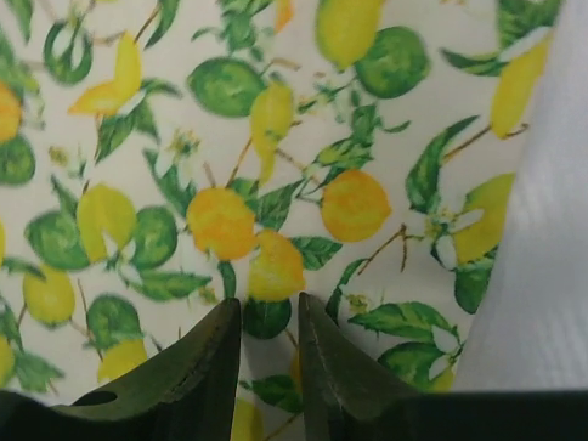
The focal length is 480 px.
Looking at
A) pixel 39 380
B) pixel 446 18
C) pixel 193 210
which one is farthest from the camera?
pixel 39 380

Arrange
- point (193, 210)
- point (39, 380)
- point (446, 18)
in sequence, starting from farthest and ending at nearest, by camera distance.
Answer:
point (39, 380) > point (193, 210) > point (446, 18)

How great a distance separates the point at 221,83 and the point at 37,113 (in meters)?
0.06

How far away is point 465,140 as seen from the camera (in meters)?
0.12

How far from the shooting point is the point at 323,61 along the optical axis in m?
0.13

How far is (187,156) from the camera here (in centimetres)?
14.3

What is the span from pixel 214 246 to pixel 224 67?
0.05 meters

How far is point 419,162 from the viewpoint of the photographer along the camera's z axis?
0.422 ft

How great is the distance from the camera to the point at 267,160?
0.452 ft

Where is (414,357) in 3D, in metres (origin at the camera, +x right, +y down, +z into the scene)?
(0.035, 0.040, 0.137)

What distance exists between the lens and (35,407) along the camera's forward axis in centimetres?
3.7

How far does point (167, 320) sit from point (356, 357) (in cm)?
8.2

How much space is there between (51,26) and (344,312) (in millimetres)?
123

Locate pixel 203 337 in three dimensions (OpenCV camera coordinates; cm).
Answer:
(-2.0, 2.6, 10.5)

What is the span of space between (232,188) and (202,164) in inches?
0.45

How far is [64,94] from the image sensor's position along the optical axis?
14.9cm

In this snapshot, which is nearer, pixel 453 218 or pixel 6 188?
pixel 453 218

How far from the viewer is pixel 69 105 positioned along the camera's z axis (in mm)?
149

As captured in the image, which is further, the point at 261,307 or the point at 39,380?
the point at 39,380

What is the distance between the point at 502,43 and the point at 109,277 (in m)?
0.13

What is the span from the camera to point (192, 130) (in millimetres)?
141

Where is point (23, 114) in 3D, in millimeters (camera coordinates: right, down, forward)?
(-87, -34, 153)
